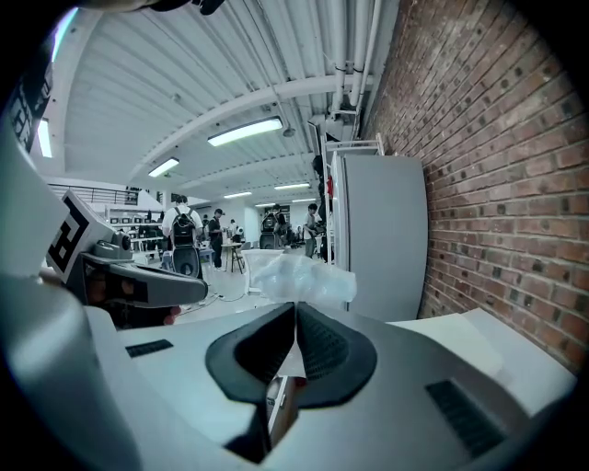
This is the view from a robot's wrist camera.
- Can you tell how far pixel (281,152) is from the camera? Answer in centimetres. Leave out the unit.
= 305.5
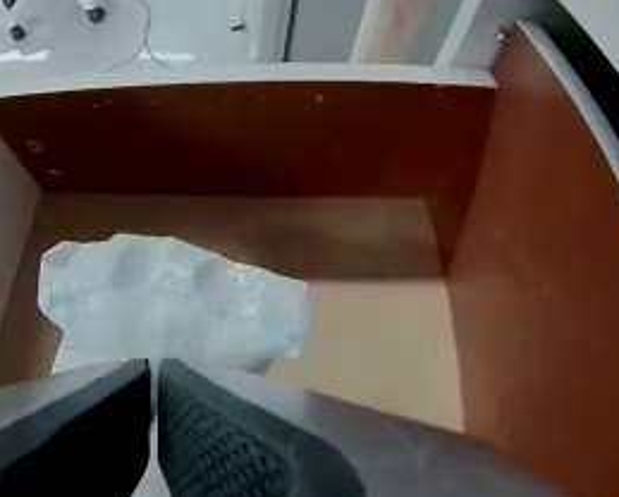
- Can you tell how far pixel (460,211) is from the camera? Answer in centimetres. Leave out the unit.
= 21.9
